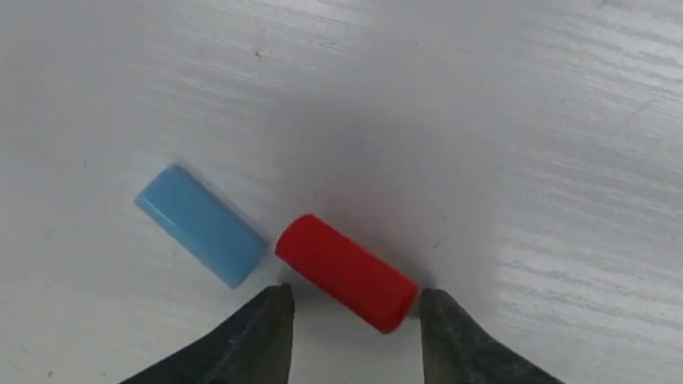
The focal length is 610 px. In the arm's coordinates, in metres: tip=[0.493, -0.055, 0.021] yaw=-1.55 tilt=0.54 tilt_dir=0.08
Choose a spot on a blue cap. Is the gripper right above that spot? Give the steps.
Blue cap: pixel (195, 216)
Where the gripper would land: (355, 297)
Error right in the image ≈ -0.036 m
Error up in the image ≈ 0.023 m
Image right, in the arm's axes = (cos(yaw), sin(yaw)) = (cos(-1.55), sin(-1.55)) = (0.021, -1.000)
Image up, in the arm's axes = (-sin(yaw), cos(yaw)) = (1.000, 0.021)
Move = error right × image right + error up × image up = -0.036 × (0.021, -1.000) + 0.023 × (1.000, 0.021) = (0.022, 0.036) m
Target = tip + move = (0.493, -0.055) + (0.022, 0.036) = (0.515, -0.019) m
Distance to move = √(0.022² + 0.036²) = 0.042 m
Lined up (within 0.02 m)? 0.042 ≥ 0.02, so no
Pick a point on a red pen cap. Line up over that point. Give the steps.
Red pen cap: pixel (341, 269)
Where the gripper would land: (355, 297)
Error right in the image ≈ -0.003 m
Error up in the image ≈ 0.010 m
Image right, in the arm's axes = (cos(yaw), sin(yaw)) = (cos(-1.55), sin(-1.55)) = (0.021, -1.000)
Image up, in the arm's axes = (-sin(yaw), cos(yaw)) = (1.000, 0.021)
Move = error right × image right + error up × image up = -0.003 × (0.021, -1.000) + 0.010 × (1.000, 0.021) = (0.010, 0.003) m
Target = tip + move = (0.493, -0.055) + (0.010, 0.003) = (0.503, -0.052) m
Distance to move = √(0.010² + 0.003²) = 0.010 m
Already lined up (within 0.02 m)? 0.010 < 0.02, so yes
